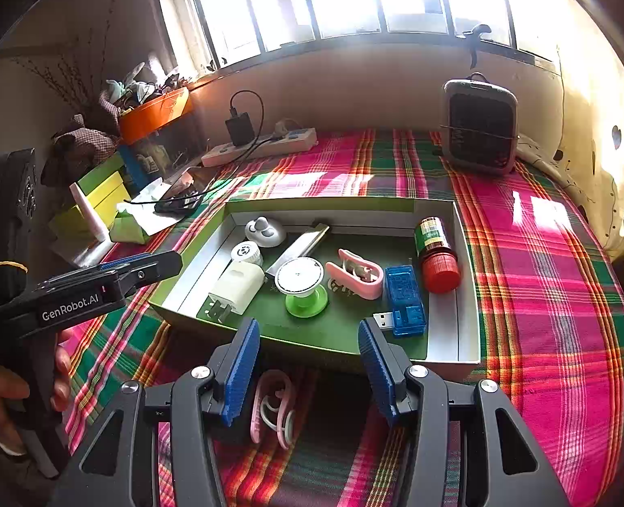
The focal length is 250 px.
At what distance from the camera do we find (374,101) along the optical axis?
1.465 ft

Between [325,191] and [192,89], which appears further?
[192,89]

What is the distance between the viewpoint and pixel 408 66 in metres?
0.37

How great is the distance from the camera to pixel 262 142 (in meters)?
0.45

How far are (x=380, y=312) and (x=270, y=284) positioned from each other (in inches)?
3.76

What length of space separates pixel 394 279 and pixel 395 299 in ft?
0.06

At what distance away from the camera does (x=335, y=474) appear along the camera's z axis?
0.328ft

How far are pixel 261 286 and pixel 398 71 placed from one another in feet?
1.59

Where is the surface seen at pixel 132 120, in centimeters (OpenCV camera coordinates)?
(-43.3, -32.9, 42.4)

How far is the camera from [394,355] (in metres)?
0.08

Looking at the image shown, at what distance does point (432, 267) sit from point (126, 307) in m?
0.32

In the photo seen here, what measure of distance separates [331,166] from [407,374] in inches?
13.62

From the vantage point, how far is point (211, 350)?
0.18 metres

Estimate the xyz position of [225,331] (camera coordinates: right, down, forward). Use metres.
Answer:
(-0.056, 0.050, 0.150)

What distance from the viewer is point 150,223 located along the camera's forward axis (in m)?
0.31

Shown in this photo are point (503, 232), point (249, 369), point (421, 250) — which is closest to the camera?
point (249, 369)

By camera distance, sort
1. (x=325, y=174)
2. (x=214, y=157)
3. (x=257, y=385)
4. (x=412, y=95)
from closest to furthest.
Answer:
(x=257, y=385) → (x=325, y=174) → (x=412, y=95) → (x=214, y=157)

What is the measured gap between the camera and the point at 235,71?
48.4 cm

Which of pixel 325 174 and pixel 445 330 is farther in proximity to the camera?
pixel 325 174

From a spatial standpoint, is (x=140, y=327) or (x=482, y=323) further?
(x=140, y=327)

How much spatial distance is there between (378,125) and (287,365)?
507 mm

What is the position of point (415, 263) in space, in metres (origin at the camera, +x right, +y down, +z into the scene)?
(0.088, 0.008, 0.198)

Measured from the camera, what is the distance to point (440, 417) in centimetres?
5.2
